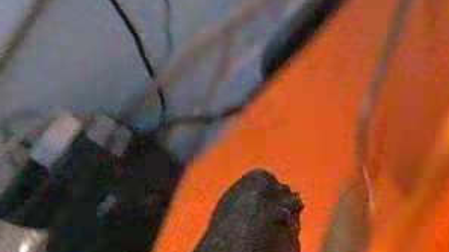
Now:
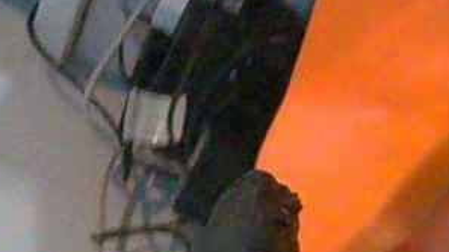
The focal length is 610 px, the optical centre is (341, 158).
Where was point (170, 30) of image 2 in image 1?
[47, 163]
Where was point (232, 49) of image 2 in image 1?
[107, 189]
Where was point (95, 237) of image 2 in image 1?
out of view
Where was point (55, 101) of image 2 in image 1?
out of view
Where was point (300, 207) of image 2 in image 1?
on the gripper
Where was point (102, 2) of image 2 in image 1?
out of view
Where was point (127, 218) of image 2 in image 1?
out of view
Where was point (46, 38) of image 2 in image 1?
out of view
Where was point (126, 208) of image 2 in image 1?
out of view
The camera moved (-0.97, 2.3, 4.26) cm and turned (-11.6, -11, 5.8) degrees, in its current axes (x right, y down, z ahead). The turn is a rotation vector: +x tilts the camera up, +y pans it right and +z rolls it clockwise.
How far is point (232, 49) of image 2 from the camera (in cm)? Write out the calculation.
Same point in image 1: (107, 189)
Lens distortion: small
Corrected for the turn = (107, 189) rotated by (11.6, 11, -5.8) degrees = (231, 83)
Shift in y = 83 - 49 = 34 px
Pixels from centre = 83 - 158 = -75 px
Depth = (focal length × move down - pixels from centre × move ahead) / shift = (610 × 2.3 - (-75) × 4.26) / 34 = (1403 - (-319.5)) / 34 = 1722.5 / 34 = 50.7 cm
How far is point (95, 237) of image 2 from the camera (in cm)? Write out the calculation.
Same point in image 1: out of view, so can't triangulate
Estimated depth ≈ 54.7 cm
